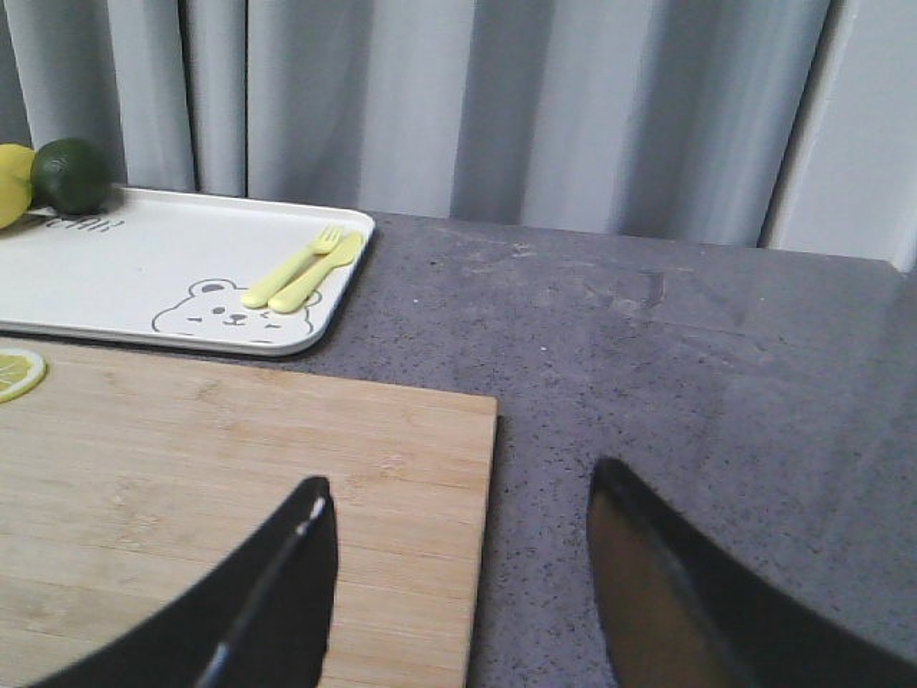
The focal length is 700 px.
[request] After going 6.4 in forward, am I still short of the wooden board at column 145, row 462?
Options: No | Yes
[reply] Yes
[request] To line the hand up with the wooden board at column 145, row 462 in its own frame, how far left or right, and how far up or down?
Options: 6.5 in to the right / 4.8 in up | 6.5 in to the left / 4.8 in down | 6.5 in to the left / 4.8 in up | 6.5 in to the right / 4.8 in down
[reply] 6.5 in to the left / 4.8 in down
